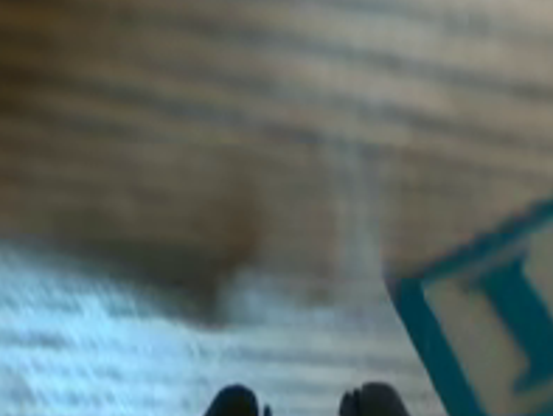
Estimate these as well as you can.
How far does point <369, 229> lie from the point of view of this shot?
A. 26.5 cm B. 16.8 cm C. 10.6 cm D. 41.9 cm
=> C
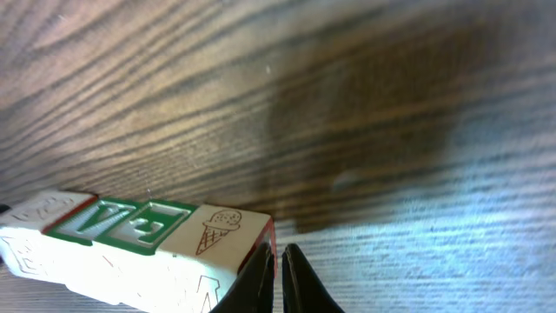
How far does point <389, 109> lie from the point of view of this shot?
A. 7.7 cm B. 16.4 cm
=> A
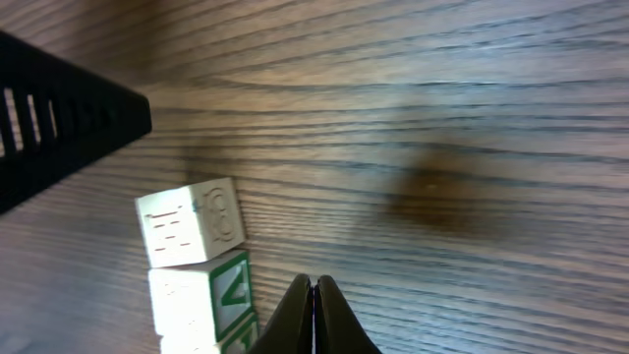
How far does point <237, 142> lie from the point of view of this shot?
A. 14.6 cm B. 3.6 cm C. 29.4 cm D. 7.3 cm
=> A
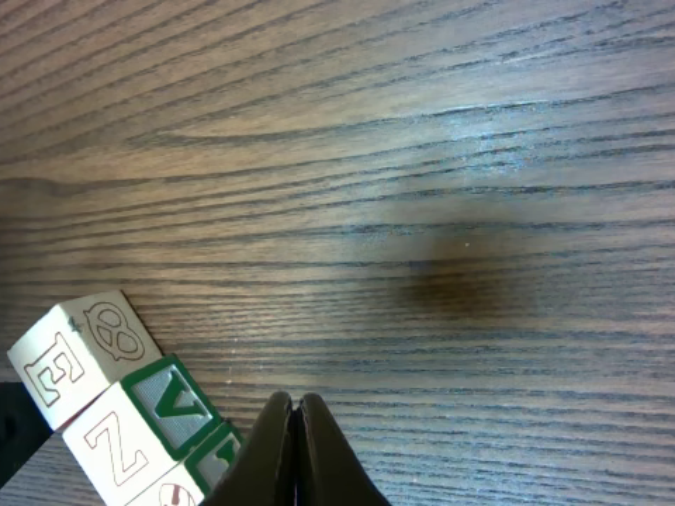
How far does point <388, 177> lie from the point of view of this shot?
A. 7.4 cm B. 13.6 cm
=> B
